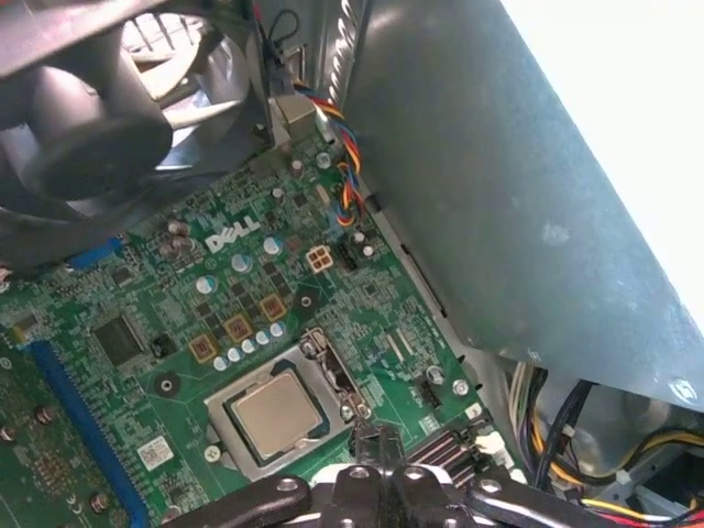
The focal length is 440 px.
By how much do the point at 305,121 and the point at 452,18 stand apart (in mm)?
113

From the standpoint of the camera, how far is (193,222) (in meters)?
0.211

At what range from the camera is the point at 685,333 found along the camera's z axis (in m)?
0.084

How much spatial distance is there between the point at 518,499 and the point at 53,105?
13.3 centimetres

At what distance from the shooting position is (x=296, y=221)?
8.53 inches

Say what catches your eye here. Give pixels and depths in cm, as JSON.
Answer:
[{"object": "cpu", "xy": [273, 410], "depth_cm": 20.2}, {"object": "motherboard", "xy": [220, 296], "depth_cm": 21.0}, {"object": "socket", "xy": [334, 374], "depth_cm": 21.0}, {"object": "case wall", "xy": [495, 199], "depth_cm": 12.3}]

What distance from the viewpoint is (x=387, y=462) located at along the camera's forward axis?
0.130 metres

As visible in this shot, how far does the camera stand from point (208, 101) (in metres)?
0.149

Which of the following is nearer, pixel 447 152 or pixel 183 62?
pixel 183 62

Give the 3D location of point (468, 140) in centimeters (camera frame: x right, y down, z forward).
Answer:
(3.2, -3.5, 11.9)

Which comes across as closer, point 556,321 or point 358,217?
point 556,321

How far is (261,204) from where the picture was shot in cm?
21.5

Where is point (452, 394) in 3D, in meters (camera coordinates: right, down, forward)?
(0.051, 0.063, 0.220)

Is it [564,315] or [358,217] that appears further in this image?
[358,217]

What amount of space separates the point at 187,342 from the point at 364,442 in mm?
105

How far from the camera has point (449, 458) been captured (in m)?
0.211

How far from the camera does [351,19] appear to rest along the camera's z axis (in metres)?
0.140

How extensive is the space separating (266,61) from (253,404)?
14.7cm
